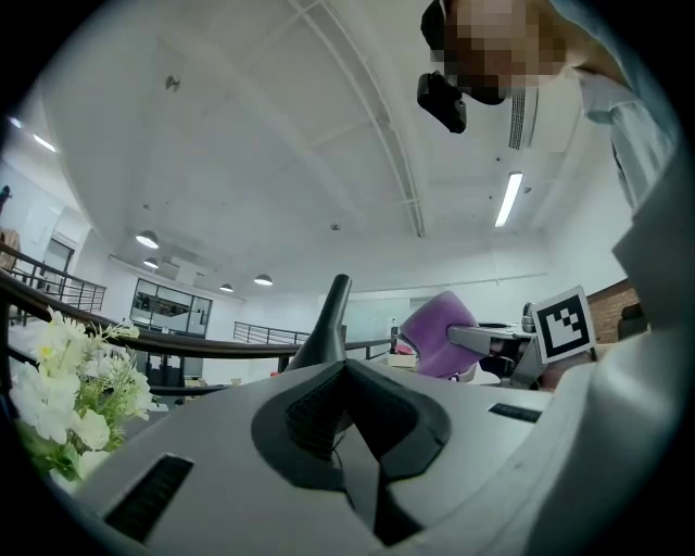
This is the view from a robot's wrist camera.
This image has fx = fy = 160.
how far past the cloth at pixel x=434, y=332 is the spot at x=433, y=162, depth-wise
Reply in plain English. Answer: The depth of the spot at x=433, y=162 minus the depth of the cloth at pixel x=434, y=332 comes out to 177 centimetres.
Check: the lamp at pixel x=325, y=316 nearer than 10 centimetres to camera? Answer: No
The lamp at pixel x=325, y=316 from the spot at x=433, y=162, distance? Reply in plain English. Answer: A string stretched from the lamp at pixel x=325, y=316 to the spot at x=433, y=162 would measure 285 centimetres.
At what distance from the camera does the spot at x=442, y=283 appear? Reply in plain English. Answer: The spot at x=442, y=283 sits 321 centimetres from the camera.
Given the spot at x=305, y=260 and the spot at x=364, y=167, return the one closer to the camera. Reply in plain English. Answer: The spot at x=305, y=260 and the spot at x=364, y=167 differ in depth, and the closer of them is the spot at x=364, y=167.
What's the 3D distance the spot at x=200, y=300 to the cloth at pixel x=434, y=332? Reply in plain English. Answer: The actual distance between the spot at x=200, y=300 and the cloth at pixel x=434, y=332 is close to 807 centimetres.
